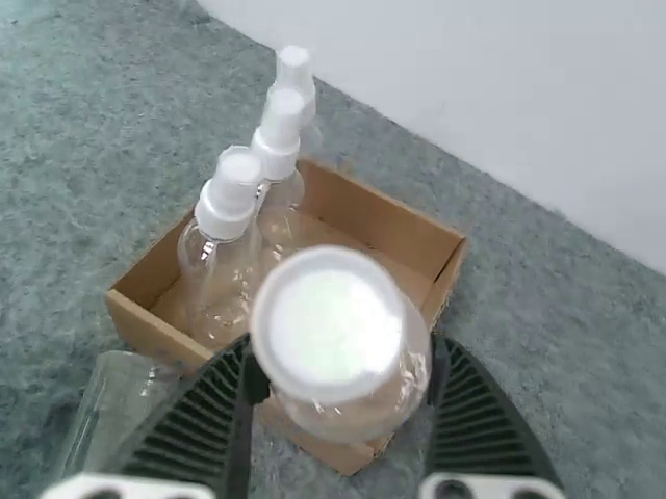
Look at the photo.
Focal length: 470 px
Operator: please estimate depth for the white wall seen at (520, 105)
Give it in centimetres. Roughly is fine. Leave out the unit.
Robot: 40
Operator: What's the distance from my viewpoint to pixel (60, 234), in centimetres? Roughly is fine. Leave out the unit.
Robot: 31
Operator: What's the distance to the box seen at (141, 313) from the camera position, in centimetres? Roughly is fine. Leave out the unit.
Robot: 25
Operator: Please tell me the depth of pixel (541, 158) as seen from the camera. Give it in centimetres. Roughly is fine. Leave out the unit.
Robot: 42
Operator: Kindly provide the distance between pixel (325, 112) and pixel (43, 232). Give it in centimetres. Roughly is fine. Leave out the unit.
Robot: 26
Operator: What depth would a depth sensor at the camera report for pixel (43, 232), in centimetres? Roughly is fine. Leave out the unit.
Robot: 31
